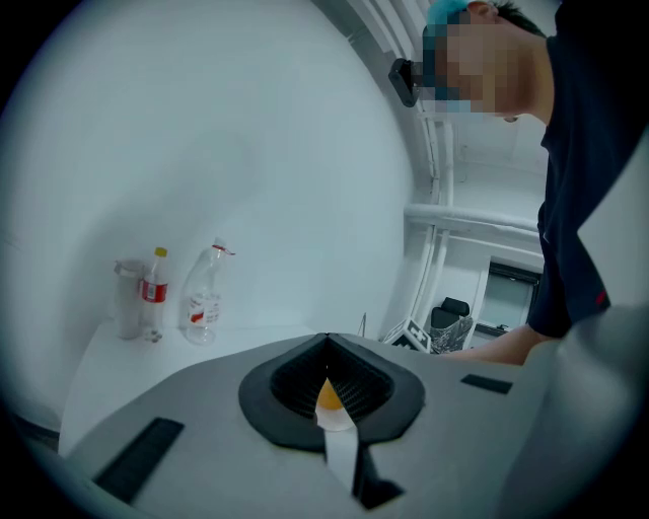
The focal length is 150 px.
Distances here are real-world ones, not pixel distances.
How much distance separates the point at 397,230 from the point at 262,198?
5.154 ft

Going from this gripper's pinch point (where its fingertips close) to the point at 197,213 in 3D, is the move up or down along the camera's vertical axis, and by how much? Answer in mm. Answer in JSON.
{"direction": "up", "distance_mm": 183}

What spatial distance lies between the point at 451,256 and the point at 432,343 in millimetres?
1137

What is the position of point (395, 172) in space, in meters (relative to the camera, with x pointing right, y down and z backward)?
(0.753, -0.901, -1.413)

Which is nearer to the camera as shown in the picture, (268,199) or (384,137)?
(268,199)

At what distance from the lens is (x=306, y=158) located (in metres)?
0.62

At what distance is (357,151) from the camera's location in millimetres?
874

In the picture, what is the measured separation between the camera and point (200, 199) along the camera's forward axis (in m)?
0.36

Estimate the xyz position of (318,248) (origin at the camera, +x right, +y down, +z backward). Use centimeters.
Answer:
(-3.0, -4.6, -78.7)

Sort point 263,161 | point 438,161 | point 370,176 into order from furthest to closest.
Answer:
point 438,161 → point 370,176 → point 263,161

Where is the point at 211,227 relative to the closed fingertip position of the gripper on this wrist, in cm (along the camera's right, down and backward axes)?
(-35.6, -14.7, -29.4)

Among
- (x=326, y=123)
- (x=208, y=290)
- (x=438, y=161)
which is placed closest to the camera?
(x=208, y=290)

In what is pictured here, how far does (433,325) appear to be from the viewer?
4.950 feet

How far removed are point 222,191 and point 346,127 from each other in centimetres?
81.1

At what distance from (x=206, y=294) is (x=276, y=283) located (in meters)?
0.29

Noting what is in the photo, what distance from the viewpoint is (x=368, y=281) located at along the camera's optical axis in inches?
52.18

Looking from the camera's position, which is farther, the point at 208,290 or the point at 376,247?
the point at 376,247

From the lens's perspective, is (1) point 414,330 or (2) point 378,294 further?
(2) point 378,294

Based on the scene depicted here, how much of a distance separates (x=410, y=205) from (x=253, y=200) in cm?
187.5

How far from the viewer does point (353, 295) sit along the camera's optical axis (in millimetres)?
1167

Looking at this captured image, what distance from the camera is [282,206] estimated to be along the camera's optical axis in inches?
23.02

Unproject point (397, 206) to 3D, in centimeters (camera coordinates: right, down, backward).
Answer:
(79.4, -56.8, -154.5)

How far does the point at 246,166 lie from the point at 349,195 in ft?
2.03

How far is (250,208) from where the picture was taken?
0.49 meters

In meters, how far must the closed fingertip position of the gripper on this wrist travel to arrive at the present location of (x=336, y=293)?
0.89

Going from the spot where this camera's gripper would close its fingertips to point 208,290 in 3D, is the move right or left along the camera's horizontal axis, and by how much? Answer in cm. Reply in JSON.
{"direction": "left", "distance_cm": 38.3}

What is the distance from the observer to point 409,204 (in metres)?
1.74
